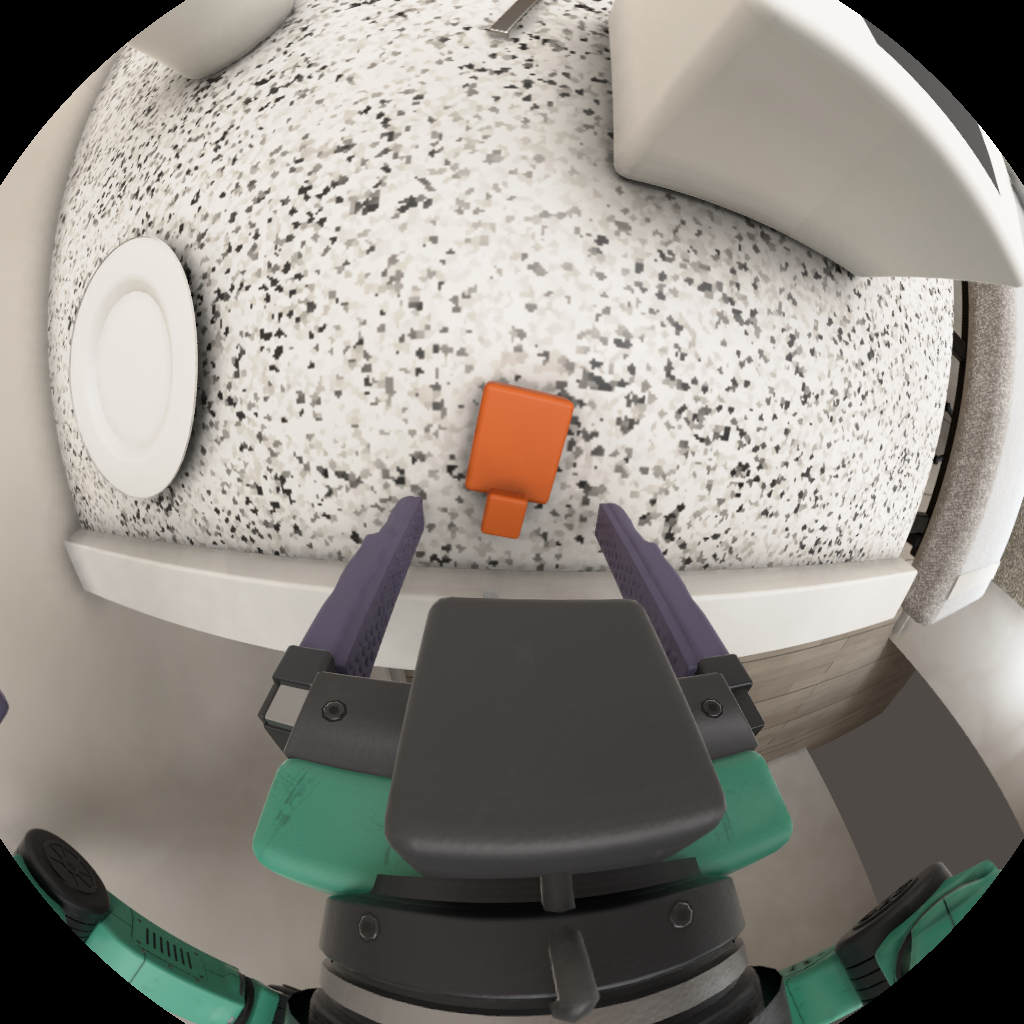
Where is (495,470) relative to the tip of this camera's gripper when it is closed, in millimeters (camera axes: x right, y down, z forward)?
(-7, -20, -7)

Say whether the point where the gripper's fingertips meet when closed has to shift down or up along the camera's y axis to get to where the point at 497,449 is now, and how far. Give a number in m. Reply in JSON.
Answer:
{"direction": "up", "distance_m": 0.029}

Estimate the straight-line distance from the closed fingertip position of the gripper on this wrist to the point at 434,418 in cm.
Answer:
5.9

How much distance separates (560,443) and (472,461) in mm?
40

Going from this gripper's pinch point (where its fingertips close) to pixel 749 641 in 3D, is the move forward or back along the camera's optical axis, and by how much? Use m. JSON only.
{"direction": "forward", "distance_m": 0.035}

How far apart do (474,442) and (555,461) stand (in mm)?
37

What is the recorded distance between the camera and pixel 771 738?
2157 millimetres

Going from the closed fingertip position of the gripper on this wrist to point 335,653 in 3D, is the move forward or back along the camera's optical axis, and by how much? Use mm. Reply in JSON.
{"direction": "back", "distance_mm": 93}

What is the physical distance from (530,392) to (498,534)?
0.064 m

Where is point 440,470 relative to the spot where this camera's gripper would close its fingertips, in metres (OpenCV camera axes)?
(-0.035, -0.023, 0.011)

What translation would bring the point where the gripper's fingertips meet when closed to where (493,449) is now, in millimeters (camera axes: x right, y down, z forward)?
(-8, -29, -11)

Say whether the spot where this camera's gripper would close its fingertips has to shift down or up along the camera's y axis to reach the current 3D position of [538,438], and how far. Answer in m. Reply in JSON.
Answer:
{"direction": "up", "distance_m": 0.034}

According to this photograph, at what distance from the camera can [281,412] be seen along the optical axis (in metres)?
0.162

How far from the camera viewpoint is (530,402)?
14.9 centimetres

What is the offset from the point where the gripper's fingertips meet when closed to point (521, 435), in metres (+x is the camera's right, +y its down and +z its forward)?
(0.005, -0.035, -0.013)

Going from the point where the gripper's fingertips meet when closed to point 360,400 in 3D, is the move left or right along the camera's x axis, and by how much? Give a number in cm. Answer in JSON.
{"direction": "left", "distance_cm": 7.4}

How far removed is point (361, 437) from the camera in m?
0.171

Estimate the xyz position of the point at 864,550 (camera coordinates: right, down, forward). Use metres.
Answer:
(0.312, 0.034, 0.215)

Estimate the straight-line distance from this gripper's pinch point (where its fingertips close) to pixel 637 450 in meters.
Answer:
0.073

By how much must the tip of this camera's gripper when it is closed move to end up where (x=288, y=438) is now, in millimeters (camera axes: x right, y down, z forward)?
(-120, -41, 0)
